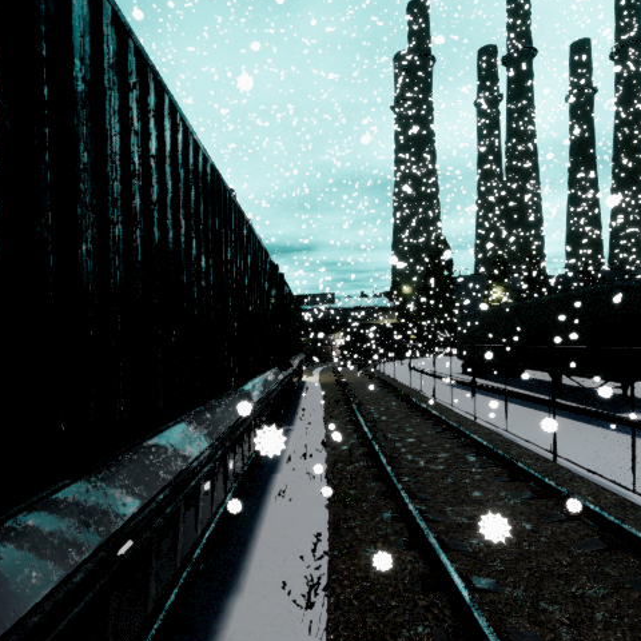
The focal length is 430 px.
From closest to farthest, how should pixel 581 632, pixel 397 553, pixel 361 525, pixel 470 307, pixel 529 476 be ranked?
1. pixel 581 632
2. pixel 397 553
3. pixel 361 525
4. pixel 529 476
5. pixel 470 307

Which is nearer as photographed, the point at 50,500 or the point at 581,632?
the point at 50,500

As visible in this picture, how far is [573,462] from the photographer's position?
25.3 feet

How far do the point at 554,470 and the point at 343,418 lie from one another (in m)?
5.79

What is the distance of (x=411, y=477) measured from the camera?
6895 mm

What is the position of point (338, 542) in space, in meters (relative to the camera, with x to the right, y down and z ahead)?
(0.19, 2.56, 4.78)

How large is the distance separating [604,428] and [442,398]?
6.01 m

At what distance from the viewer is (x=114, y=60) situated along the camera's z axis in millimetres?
2356

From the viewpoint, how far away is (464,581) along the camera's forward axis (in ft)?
12.4

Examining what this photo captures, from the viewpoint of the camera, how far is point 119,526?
5.58 ft

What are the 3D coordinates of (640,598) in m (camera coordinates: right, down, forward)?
(2.68, 2.36, 3.68)

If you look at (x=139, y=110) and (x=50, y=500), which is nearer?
(x=50, y=500)

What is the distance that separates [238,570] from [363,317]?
66250 mm

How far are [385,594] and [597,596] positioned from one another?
180 cm

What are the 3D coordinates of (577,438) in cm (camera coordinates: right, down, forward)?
(609, 285, 1053)

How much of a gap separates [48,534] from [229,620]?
2500mm

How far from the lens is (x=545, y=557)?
437cm

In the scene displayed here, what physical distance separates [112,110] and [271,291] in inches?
276

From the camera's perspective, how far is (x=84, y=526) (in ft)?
5.03

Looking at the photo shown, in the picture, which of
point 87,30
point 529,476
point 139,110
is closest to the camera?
point 87,30

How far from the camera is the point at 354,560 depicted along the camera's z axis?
4.36m

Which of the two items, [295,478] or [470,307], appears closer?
[295,478]

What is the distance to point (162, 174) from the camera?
2.97 meters
